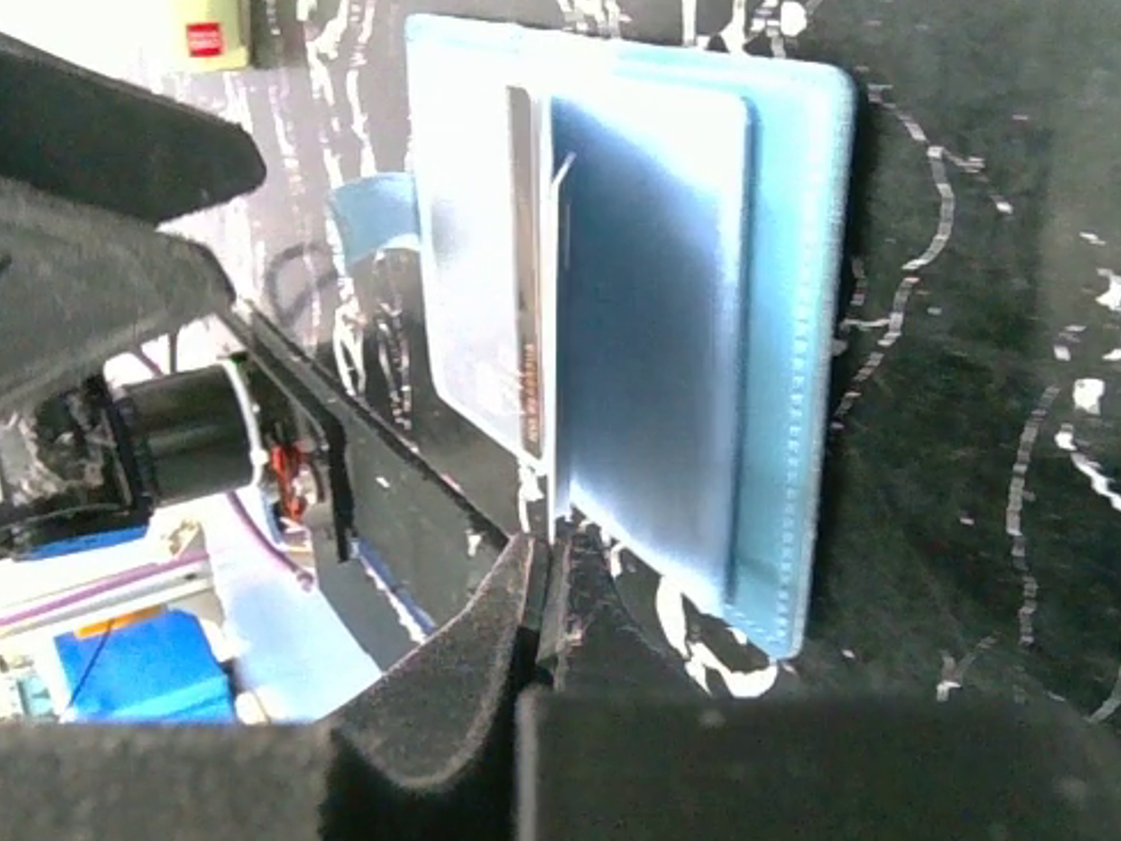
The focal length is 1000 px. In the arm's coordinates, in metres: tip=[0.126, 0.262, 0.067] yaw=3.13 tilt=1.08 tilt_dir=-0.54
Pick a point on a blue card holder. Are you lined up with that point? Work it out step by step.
Blue card holder: at (699, 228)
Where the gripper would land if it went straight down: (786, 480)
Offset right in the image ≈ -0.022 m
Offset up in the image ≈ 0.040 m
Image right, in the arm's axes = (cos(yaw), sin(yaw)) = (cos(3.13), sin(3.13)) = (-1.000, 0.012)
Image up, in the arm's axes = (-sin(yaw), cos(yaw)) = (-0.012, -1.000)
Move = offset right × image right + offset up × image up = -0.022 × (-1.000, 0.012) + 0.040 × (-0.012, -1.000) = (0.022, -0.040) m
Goal = tip + move = (0.126, 0.262) + (0.022, -0.040) = (0.148, 0.222) m
Length of the move = √(0.022² + (-0.040)²) = 0.046 m
Lined up (within 0.02 m)? 0.046 ≥ 0.02, so no
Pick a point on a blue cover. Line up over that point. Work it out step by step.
Blue cover: at (793, 93)
Where the gripper would land if it went straight down: (786, 480)
Offset right in the image ≈ -0.005 m
Offset up in the image ≈ 0.063 m
Image right, in the arm's axes = (cos(yaw), sin(yaw)) = (cos(3.13), sin(3.13)) = (-1.000, 0.012)
Image up, in the arm's axes = (-sin(yaw), cos(yaw)) = (-0.012, -1.000)
Move = offset right × image right + offset up × image up = -0.005 × (-1.000, 0.012) + 0.063 × (-0.012, -1.000) = (0.004, -0.063) m
Goal = tip + move = (0.126, 0.262) + (0.004, -0.063) = (0.130, 0.199) m
Length of the move = √(0.004² + (-0.063)²) = 0.063 m
Lined up to begin with (within 0.02 m)? 0.063 ≥ 0.02, so no
